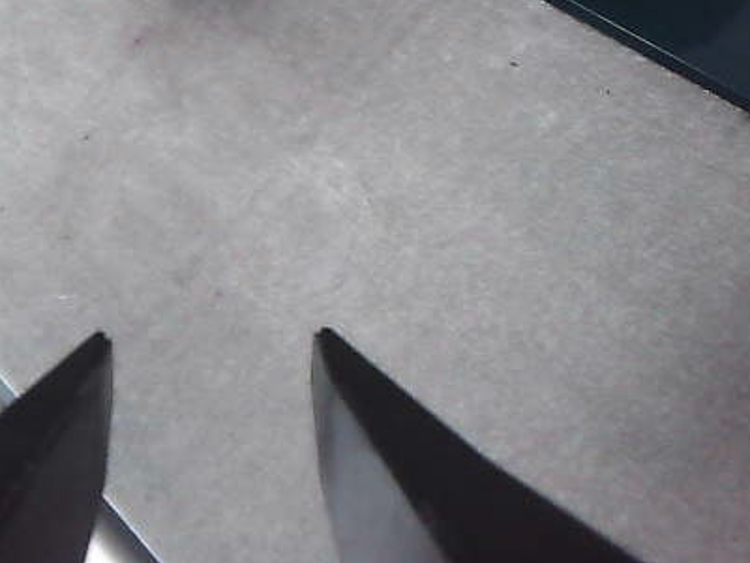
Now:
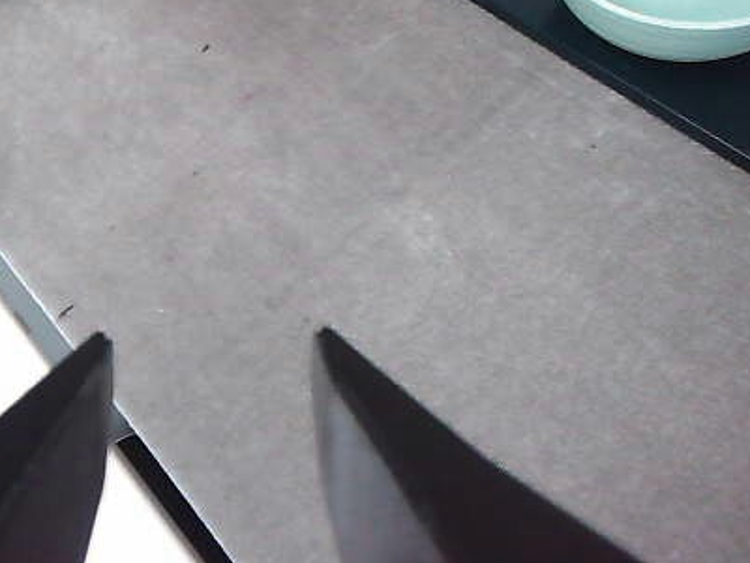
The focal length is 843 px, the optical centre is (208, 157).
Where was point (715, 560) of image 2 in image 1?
[666, 520]
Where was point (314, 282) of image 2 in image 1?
[223, 250]
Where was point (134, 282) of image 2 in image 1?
[31, 268]
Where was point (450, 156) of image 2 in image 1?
[360, 91]
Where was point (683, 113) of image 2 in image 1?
[611, 16]
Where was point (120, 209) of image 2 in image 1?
[9, 186]
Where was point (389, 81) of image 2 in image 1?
[288, 8]
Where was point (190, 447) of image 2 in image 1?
hidden
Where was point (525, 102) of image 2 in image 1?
[439, 18]
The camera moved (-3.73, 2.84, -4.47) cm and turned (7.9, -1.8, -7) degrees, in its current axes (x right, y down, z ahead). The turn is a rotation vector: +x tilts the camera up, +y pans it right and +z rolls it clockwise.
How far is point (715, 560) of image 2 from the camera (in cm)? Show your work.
Match in image 1: (666, 520)
Lens distortion: small
Corrected for the turn = (666, 520) rotated by (-7.9, 1.8, 7) degrees = (679, 738)
Parallax in y = 738 - 560 = 178 px
Pixels from centre = 738 - 157 = 581 px
Depth = (focal length * move down - pixels from centre * move ahead) / parallax = (843 * 2.84 - 581 * (-4.47)) / 178 = (2394.12 - (-2597.07)) / 178 = 4991.19 / 178 = 28.0 cm
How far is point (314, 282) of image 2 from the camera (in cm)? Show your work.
Match in image 1: (223, 250)
Lens distortion: small
Corrected for the turn = (223, 250) rotated by (-7.9, 1.8, 7) degrees = (231, 373)
Parallax in y = 373 - 282 = 91 px
Pixels from centre = 373 - 157 = 216 px
Depth = (focal length * move down - pixels from centre * move ahead) / parallax = (843 * 2.84 - 216 * (-4.47)) / 91 = (2394.12 - (-965.52)) / 91 = 3359.64 / 91 = 36.9 cm
